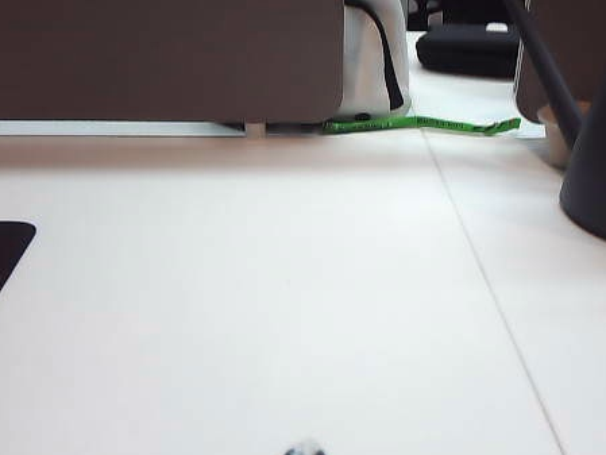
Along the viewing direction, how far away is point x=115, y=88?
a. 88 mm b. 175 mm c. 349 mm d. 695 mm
d

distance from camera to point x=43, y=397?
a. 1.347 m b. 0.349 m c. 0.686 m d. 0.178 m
b

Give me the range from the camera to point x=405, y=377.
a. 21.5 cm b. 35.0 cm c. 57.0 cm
b

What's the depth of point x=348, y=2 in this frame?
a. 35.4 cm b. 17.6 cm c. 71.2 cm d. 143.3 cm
c

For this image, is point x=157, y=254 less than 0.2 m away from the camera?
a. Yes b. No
b

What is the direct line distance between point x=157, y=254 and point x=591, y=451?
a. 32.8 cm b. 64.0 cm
a

